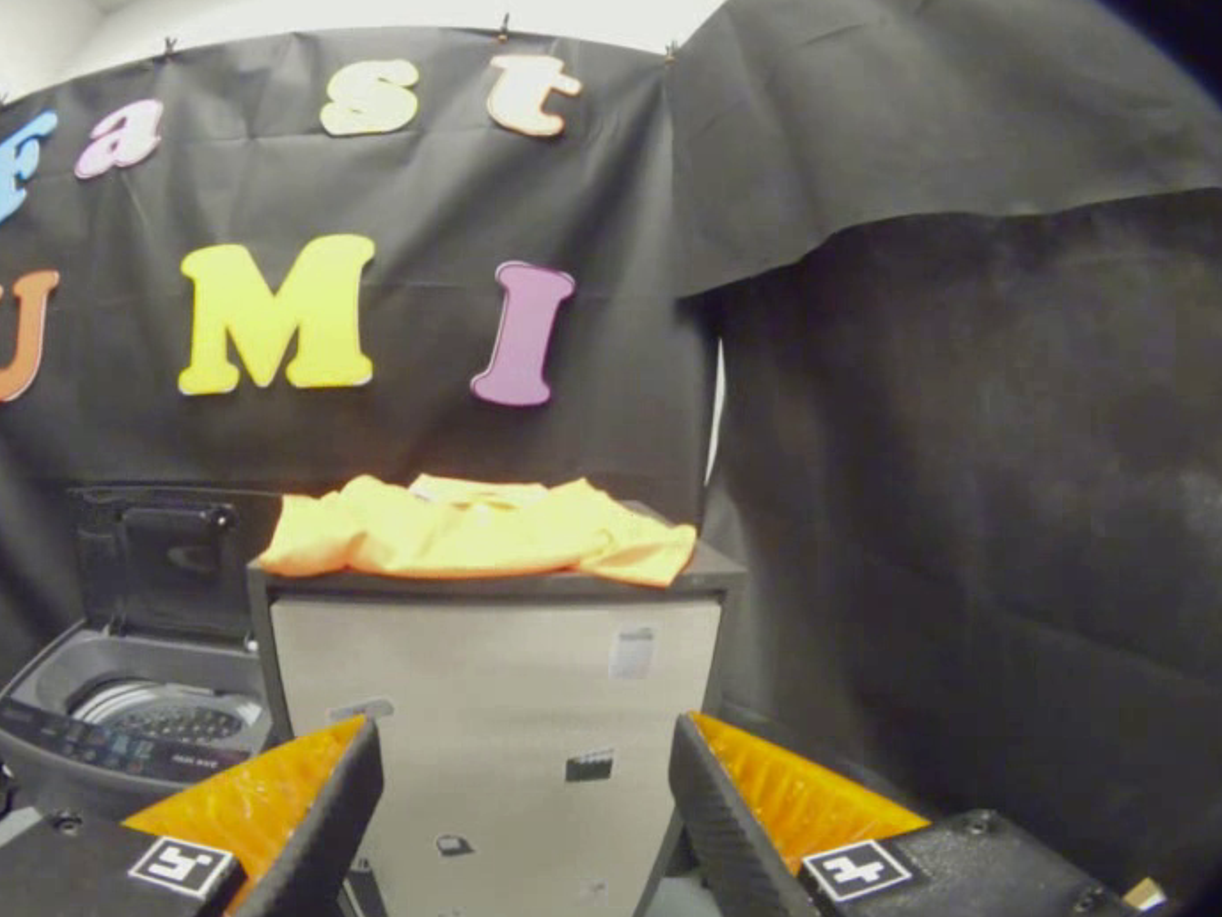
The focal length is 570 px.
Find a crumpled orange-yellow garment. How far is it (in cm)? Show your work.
Position in the image: (479, 531)
Opposite edges: (276, 524), (695, 536)
Size in the image = sqrt((695 - 276)**2 + (536 - 524)**2) = 419 px
True size ~ 33.4 cm
Depth = focal length * true size / size in the image = 570 * 33.4 / 419 = 45.4 cm
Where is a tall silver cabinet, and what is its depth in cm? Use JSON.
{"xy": [497, 779], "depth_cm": 42.6}
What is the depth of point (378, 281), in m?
0.898
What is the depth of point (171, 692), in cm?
64.9
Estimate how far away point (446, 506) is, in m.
0.545
